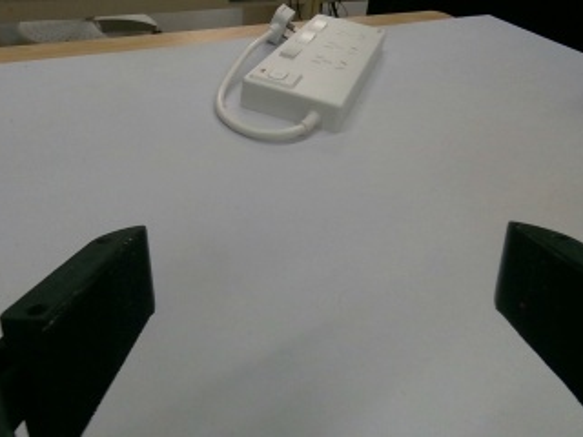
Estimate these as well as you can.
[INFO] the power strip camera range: 36.2 centimeters
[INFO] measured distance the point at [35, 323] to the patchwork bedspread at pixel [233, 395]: no patchwork bedspread visible
